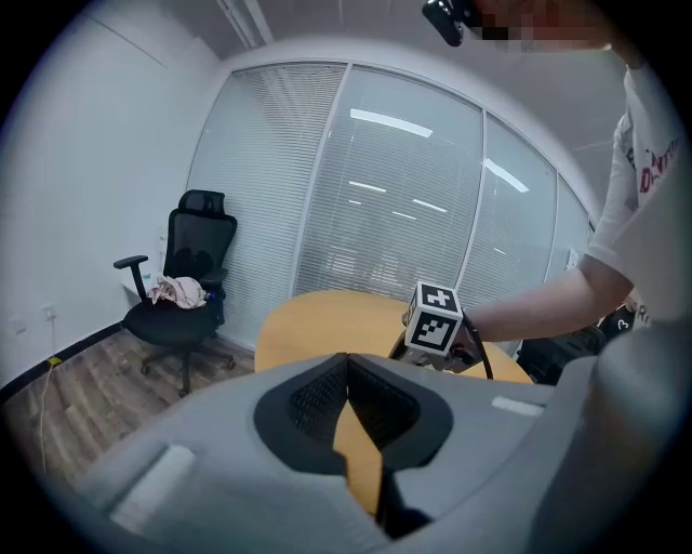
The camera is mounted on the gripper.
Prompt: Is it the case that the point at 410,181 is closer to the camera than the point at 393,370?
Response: No.

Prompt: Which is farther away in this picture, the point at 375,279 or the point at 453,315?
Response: The point at 375,279.

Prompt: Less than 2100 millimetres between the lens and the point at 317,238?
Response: Yes.

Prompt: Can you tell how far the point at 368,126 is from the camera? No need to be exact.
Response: About 855 millimetres.

